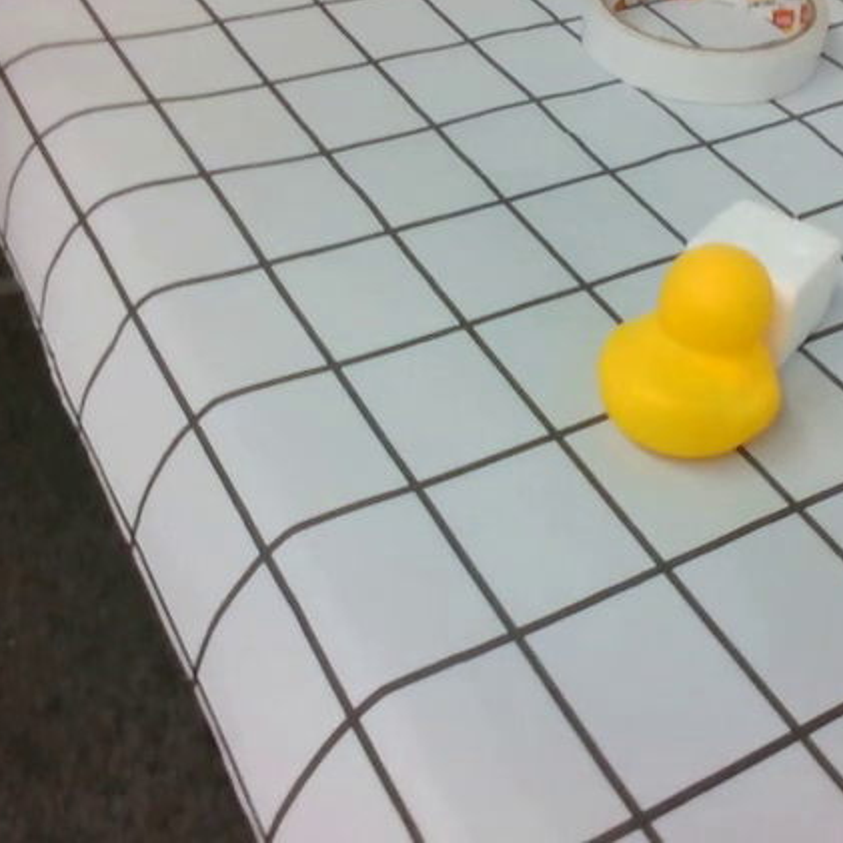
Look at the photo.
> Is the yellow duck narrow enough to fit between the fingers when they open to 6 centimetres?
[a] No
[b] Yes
b
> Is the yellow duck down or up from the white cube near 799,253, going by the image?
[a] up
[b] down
b
